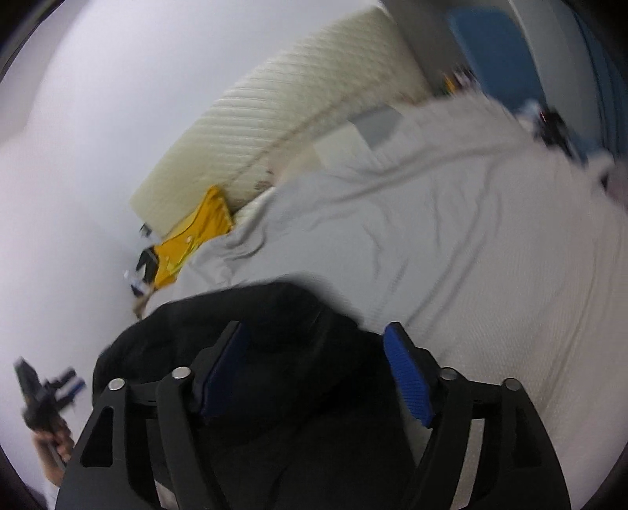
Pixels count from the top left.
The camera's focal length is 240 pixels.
Q: Let me know the depth of pixel (111, 244). Give it in millimetres. Leave out the unit.
A: 1340
Q: hey which is further back, pixel (409, 247) or pixel (406, 381)
A: pixel (409, 247)
Q: Camera distance of pixel (487, 163), in millimetres? Leave out the unit.
A: 392
Q: Does pixel (402, 378) fall at a range of less than 40 millimetres from the camera?
A: no
Q: I need to know which is nearer the camera, pixel (506, 178) or pixel (325, 201).
A: pixel (506, 178)
Q: Please compute the straight-line distance between pixel (402, 378) and pixel (111, 244). Give it in millimetres. Leave out the unit.
A: 1996
